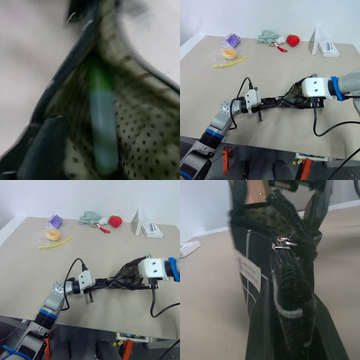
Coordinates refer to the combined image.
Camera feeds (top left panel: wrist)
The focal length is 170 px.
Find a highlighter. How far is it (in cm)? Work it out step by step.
Location: (102, 129)
Edges: (99, 67), (106, 174)
Apparent size = √((106 − 99)² + (174 − 67)²) = 107 px
Actual size ≈ 8.6 cm
Distance from the camera = focal length × actual size ÷ apparent size = 170 × 8.6 ÷ 107 = 13.7 cm
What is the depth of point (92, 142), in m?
0.142
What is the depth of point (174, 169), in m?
0.101
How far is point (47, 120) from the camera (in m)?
0.081
